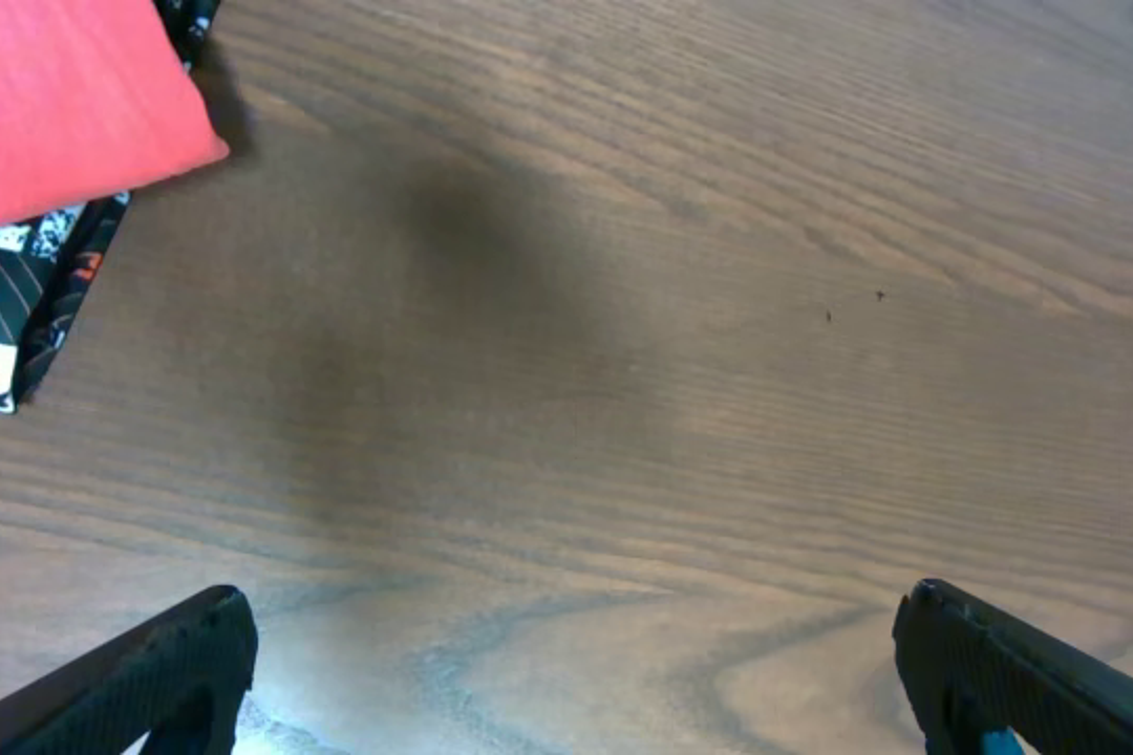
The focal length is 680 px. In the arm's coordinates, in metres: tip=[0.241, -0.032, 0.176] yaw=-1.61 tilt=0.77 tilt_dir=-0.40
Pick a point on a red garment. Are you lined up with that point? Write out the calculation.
Red garment: pixel (53, 105)
Where the gripper would land if it went straight down: (419, 575)
Error right in the picture ≈ -0.127 m
Error up in the picture ≈ 0.139 m
Picture right, in the arm's axes = (cos(yaw), sin(yaw)) = (cos(-1.61), sin(-1.61)) = (-0.039, -0.999)
Picture up, in the arm's axes = (-sin(yaw), cos(yaw)) = (0.999, -0.039)
Move = error right * picture right + error up * picture up = -0.127 * (-0.039, -0.999) + 0.139 * (0.999, -0.039) = (0.144, 0.121) m
Goal = tip + move = (0.241, -0.032) + (0.144, 0.121) = (0.385, 0.089) m
Length of the move = sqrt(0.144^2 + 0.121^2) = 0.188 m
Lined up (within 0.02 m)? 0.188 >= 0.02, so no
